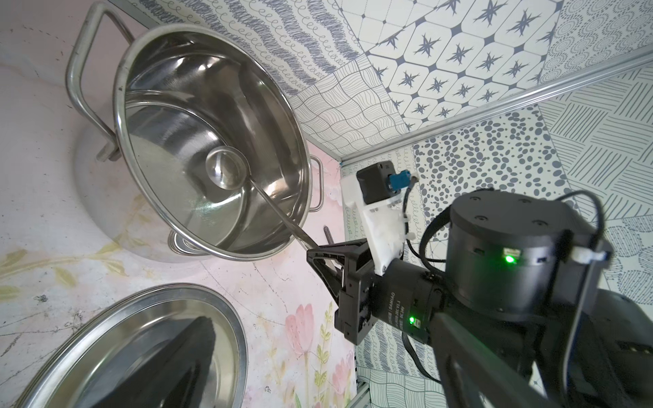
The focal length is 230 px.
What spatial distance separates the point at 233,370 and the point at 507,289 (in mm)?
415

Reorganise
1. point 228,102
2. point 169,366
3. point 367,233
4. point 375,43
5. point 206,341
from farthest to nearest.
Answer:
point 375,43
point 228,102
point 367,233
point 206,341
point 169,366

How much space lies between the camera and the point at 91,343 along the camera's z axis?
255 millimetres

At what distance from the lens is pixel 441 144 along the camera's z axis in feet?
2.504

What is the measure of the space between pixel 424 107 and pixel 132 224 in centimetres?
72.6

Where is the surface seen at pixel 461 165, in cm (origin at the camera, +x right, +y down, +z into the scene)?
(43.6, -9.7, 71.4)

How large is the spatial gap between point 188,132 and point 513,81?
0.784m

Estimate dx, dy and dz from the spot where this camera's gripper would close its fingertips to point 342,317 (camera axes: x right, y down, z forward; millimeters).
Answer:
(18, 49, 111)

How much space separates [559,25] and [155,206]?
2.474 feet

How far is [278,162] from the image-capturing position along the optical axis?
42.7 centimetres

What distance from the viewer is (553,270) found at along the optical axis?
128 mm

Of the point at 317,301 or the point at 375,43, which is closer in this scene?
the point at 375,43

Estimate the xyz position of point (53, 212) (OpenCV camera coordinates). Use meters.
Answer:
(-0.297, 0.014, 0.253)

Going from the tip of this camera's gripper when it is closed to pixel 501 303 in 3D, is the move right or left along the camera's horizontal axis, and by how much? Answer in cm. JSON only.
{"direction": "right", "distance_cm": 10.8}

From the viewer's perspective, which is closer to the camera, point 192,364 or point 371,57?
point 192,364

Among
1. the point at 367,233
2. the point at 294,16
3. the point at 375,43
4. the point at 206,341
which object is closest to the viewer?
the point at 206,341

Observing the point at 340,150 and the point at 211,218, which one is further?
the point at 340,150

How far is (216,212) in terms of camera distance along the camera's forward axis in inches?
16.27

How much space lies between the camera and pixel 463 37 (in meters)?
0.479

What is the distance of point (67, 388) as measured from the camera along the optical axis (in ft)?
0.768

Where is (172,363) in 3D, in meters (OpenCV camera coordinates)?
(-0.046, 0.047, 0.070)

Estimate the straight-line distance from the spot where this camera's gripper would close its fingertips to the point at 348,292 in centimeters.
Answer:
10.7

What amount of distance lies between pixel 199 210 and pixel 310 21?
0.378 m

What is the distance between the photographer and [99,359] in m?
0.255

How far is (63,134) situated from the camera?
0.271 m

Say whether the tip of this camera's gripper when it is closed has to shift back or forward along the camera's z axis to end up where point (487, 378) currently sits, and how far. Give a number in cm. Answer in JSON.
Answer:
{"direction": "back", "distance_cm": 2.9}

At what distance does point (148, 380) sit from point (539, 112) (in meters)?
0.902
